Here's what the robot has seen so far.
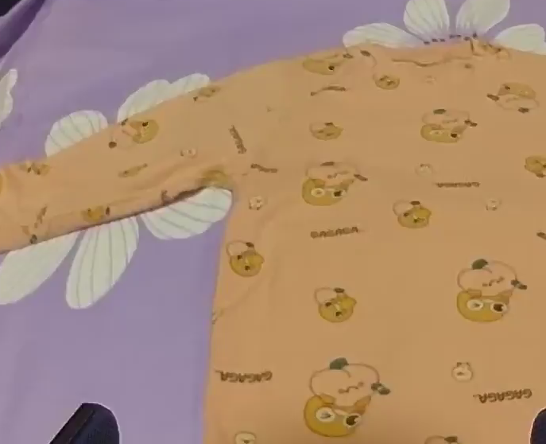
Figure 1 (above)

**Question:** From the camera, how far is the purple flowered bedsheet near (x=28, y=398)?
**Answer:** around 28.7cm

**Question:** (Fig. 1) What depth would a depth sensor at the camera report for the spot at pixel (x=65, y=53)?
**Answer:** around 51.5cm

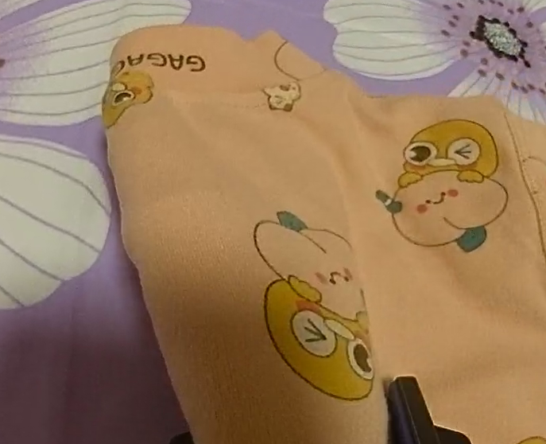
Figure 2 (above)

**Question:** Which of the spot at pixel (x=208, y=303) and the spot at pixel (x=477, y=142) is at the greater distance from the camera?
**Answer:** the spot at pixel (x=477, y=142)

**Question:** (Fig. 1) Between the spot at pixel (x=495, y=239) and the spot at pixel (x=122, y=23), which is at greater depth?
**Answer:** the spot at pixel (x=122, y=23)

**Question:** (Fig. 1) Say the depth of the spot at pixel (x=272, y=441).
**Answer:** around 24.7cm

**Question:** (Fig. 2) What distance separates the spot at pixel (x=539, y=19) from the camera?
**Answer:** around 31.3cm

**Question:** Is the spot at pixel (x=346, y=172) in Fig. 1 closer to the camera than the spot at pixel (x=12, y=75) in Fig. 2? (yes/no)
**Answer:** no

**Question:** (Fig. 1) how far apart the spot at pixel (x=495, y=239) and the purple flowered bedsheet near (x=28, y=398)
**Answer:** around 33.4cm

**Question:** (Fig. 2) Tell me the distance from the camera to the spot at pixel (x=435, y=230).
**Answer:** around 14.6cm

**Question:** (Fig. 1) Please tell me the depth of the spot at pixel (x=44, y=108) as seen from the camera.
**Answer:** around 48.8cm

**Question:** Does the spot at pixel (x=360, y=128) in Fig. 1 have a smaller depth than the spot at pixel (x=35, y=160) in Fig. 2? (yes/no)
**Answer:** no

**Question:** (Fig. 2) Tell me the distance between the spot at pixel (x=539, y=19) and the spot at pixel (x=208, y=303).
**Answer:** around 35.3cm

